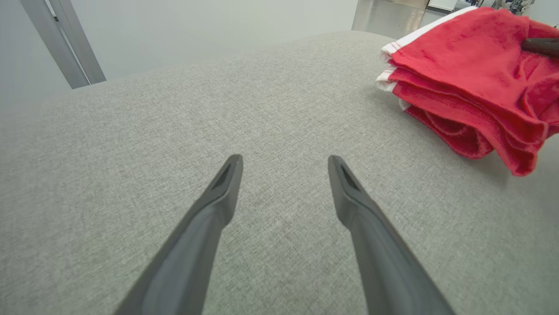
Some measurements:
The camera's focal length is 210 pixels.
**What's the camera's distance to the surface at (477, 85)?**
About 17.3 cm from the camera.

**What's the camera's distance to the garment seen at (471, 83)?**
About 17.6 cm from the camera.

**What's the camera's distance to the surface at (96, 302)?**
About 9.2 cm from the camera.

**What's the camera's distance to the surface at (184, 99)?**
About 21.8 cm from the camera.

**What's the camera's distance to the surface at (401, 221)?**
About 13.6 cm from the camera.

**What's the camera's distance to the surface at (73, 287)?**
About 9.4 cm from the camera.

